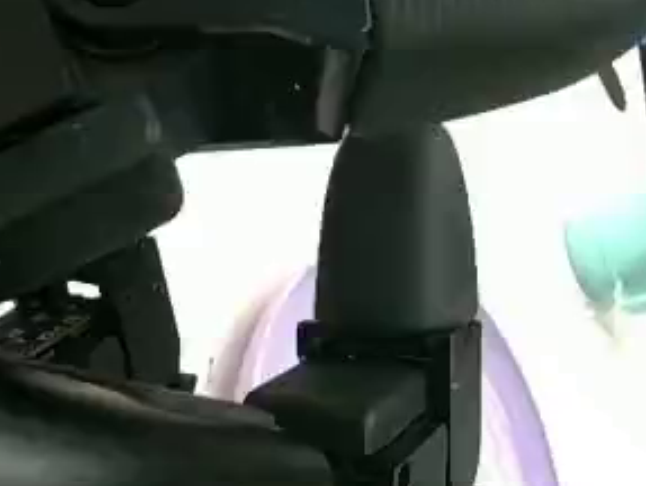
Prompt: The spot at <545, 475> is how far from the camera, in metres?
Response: The depth is 0.361 metres.

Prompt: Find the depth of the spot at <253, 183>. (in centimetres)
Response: It's about 31.9 centimetres away.

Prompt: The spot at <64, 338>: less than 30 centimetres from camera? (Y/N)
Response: Y

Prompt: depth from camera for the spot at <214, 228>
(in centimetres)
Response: It's about 29.7 centimetres away.

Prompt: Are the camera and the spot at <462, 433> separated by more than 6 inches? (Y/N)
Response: N

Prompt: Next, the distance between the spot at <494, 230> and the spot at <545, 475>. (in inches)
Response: Roughly 5.5 inches.

